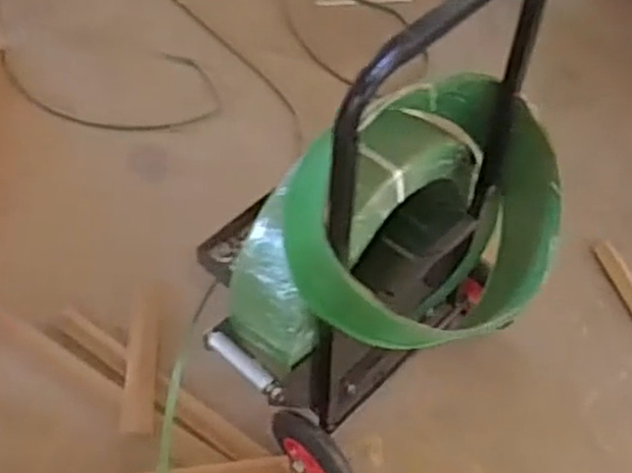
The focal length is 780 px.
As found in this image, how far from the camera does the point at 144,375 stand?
1680mm

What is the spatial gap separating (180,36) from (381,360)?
124.2 cm

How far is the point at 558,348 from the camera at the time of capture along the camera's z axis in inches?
71.64

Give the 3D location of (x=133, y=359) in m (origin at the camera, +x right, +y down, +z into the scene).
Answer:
(-0.396, 0.267, 1.689)

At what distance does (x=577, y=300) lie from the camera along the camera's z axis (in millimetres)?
1855

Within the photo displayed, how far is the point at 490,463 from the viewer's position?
5.621ft

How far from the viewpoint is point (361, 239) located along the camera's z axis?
1.205 meters

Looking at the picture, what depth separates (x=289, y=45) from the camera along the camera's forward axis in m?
2.558

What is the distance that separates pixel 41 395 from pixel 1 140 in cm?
88.2

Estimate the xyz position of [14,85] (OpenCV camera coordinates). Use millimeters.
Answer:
(-881, -444, 2273)

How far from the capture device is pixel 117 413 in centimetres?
164.5

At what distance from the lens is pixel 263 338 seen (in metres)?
1.277

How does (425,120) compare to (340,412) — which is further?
(340,412)

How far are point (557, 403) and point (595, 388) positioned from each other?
91 millimetres

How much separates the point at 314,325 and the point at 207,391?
41.2 cm

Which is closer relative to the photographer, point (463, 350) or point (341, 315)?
point (341, 315)

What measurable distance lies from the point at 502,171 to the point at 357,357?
49.0 cm

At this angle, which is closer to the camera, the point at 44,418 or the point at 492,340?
the point at 44,418

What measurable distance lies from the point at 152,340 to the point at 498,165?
82.9 cm

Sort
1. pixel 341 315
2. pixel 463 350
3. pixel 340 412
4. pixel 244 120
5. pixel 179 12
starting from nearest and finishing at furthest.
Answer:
pixel 341 315, pixel 340 412, pixel 463 350, pixel 244 120, pixel 179 12

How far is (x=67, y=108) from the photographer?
2233 millimetres

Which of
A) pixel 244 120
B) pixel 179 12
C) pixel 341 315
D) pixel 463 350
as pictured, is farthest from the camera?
pixel 179 12

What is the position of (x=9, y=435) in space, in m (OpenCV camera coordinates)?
(-0.638, 0.416, 1.619)
